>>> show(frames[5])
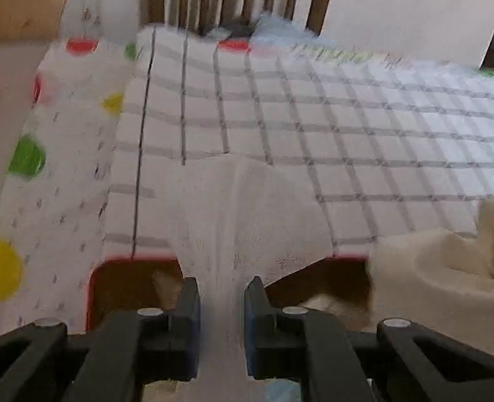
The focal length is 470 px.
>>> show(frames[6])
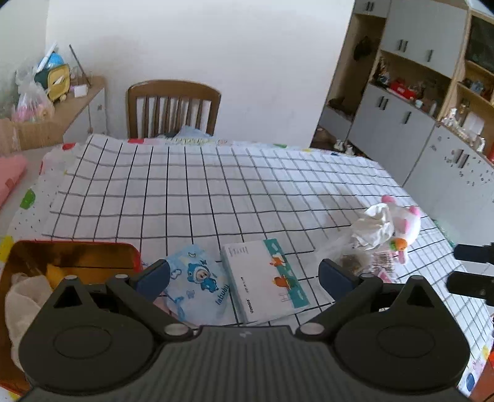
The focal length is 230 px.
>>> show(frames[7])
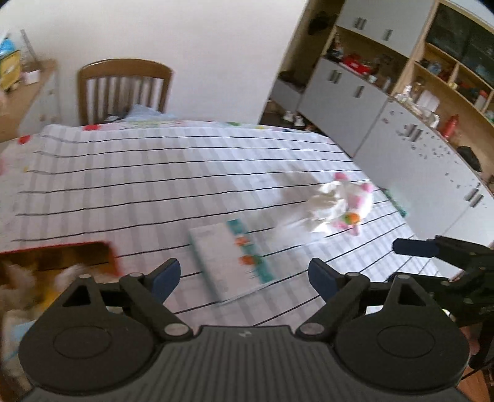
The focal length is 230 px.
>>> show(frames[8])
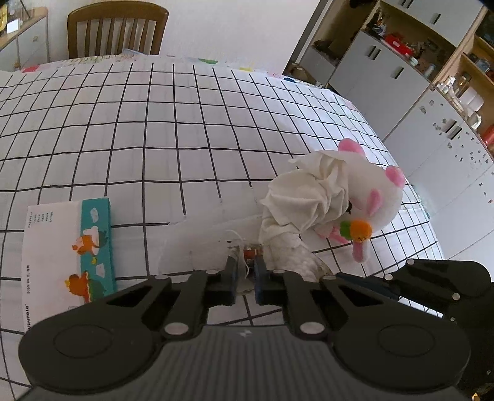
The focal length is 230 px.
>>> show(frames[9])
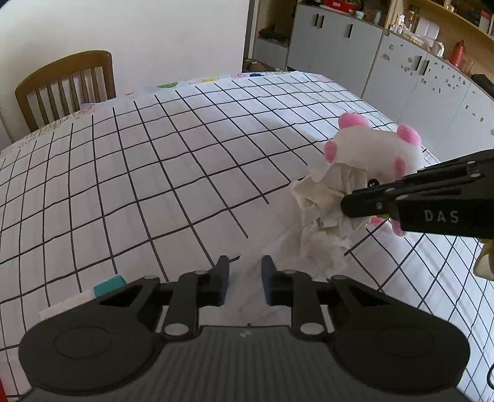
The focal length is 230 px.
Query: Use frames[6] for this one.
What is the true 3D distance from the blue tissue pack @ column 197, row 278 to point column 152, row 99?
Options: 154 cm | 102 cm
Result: 102 cm
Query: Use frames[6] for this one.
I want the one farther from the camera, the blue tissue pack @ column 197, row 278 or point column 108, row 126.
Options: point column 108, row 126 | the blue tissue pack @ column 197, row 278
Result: point column 108, row 126
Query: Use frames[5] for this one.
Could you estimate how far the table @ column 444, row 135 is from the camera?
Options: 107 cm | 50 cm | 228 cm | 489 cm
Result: 50 cm
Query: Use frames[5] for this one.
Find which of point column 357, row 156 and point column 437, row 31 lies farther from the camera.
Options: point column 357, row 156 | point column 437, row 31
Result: point column 437, row 31
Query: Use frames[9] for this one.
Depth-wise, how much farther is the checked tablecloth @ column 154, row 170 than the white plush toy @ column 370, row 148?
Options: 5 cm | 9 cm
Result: 5 cm
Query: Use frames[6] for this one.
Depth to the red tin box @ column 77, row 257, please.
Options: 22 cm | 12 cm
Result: 22 cm
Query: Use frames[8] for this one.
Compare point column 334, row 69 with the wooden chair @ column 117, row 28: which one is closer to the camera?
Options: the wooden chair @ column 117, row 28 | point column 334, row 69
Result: the wooden chair @ column 117, row 28
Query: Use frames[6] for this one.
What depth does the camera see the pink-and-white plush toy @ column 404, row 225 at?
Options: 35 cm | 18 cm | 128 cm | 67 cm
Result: 35 cm
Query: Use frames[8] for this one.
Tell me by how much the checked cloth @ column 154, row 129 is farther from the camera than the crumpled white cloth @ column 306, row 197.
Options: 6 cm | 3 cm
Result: 6 cm
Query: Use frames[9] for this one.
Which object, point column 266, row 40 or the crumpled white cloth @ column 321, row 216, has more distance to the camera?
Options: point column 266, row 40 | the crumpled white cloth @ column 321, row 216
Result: point column 266, row 40
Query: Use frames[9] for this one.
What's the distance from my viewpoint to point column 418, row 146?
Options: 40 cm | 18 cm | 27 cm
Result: 18 cm
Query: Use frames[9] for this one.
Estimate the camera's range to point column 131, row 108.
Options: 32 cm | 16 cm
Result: 32 cm
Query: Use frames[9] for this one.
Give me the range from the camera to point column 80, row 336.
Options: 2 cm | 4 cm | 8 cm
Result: 4 cm
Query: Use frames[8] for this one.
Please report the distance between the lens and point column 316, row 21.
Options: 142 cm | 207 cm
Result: 207 cm
